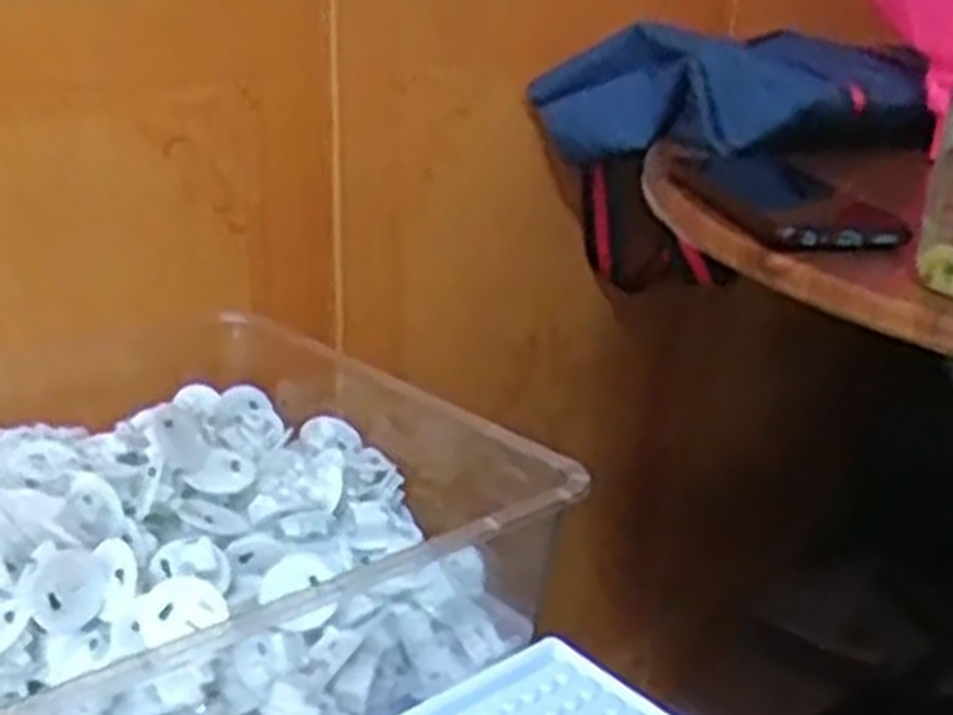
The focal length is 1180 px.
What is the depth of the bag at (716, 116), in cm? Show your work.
Endpoints: (538, 124), (933, 124)
Actual span: about 27.3 cm
Span in pixels = 933 - 538 = 395 px
Depth = focal length * actual span / span in pixels = 1180 * 27.3 / 395 = 81.6 cm
